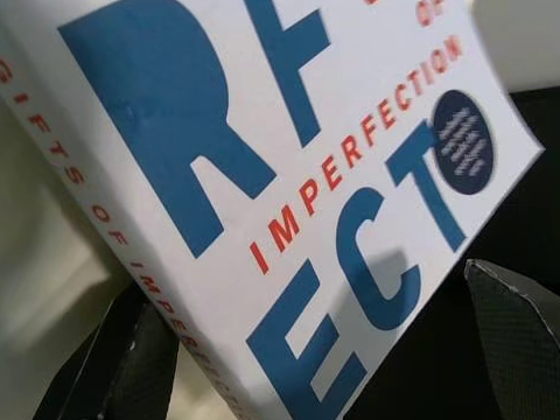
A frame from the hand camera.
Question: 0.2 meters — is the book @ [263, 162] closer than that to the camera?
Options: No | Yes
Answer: Yes

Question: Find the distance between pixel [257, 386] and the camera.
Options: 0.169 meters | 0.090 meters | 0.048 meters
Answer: 0.090 meters

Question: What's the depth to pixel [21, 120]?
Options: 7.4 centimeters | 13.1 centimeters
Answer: 7.4 centimeters

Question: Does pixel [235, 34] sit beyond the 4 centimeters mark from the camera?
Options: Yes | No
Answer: Yes

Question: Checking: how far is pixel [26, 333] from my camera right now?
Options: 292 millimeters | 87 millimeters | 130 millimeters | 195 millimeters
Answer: 87 millimeters

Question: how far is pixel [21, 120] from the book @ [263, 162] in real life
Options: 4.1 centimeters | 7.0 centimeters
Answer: 4.1 centimeters

